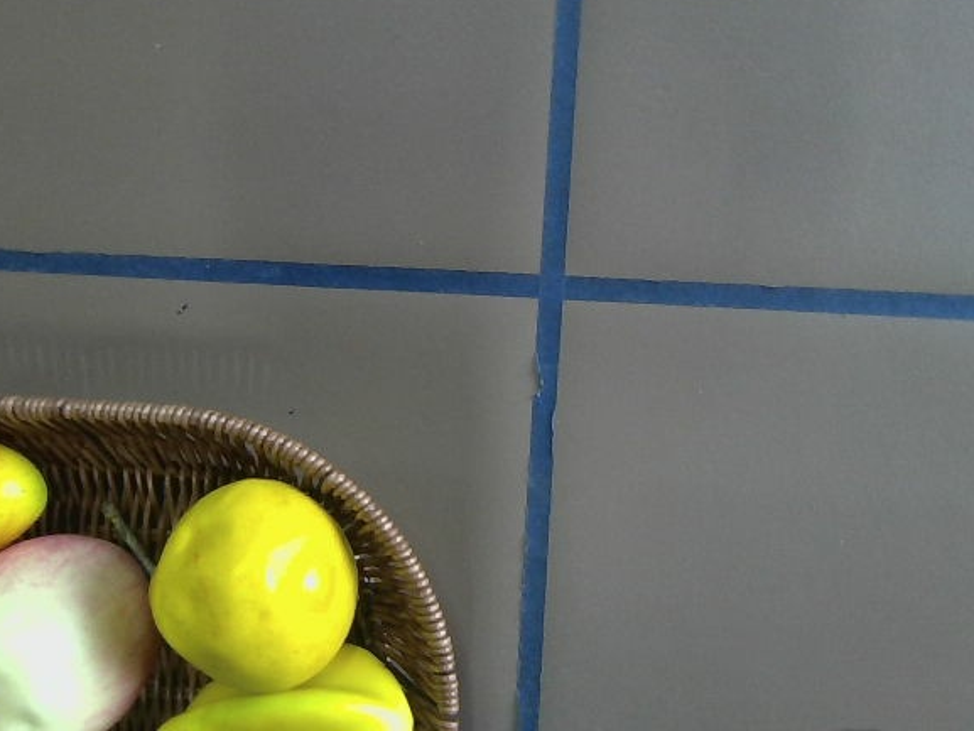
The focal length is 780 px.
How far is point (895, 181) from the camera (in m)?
0.309
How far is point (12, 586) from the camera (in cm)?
28.4
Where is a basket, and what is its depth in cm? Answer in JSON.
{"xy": [151, 460], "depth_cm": 32.8}
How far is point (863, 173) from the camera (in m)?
0.310
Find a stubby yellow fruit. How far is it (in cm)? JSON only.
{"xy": [255, 583], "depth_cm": 26.3}
